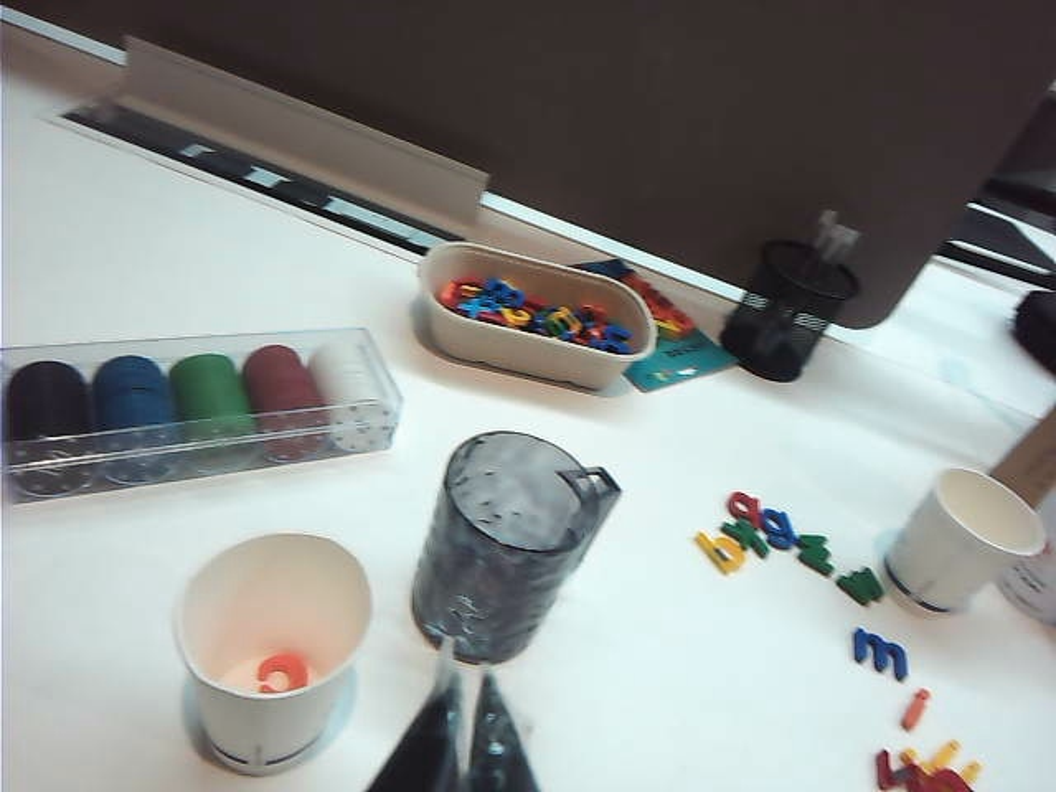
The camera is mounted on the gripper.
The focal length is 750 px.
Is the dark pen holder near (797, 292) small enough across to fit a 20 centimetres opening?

Yes

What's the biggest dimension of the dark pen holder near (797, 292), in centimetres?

Somewhere around 11.9 centimetres.

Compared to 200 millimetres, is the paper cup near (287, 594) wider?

No

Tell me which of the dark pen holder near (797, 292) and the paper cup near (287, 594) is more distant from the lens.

I'd go with the dark pen holder.

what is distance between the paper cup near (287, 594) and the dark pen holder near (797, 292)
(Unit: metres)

About 0.487 metres, straight-line.

